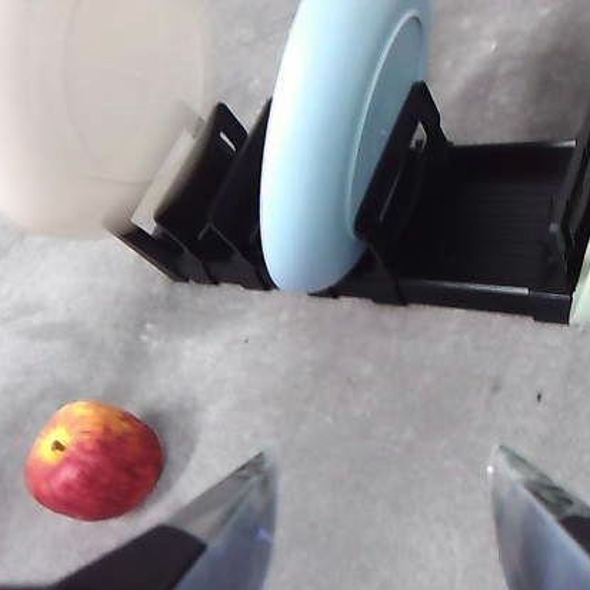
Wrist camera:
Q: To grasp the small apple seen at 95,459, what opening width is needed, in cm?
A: 8 centimeters, roughly.
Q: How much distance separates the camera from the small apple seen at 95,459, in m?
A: Estimated at 0.38 meters.
